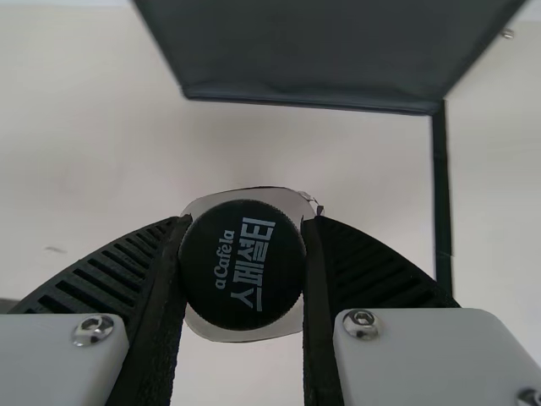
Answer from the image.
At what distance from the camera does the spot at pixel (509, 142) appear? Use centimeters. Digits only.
36.1
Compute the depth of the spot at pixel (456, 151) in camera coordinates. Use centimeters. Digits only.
36.1
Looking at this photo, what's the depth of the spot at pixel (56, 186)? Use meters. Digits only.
0.373
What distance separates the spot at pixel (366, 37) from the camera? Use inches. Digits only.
11.0
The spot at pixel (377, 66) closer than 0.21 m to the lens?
no
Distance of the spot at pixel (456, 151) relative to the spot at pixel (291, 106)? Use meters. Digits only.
0.190
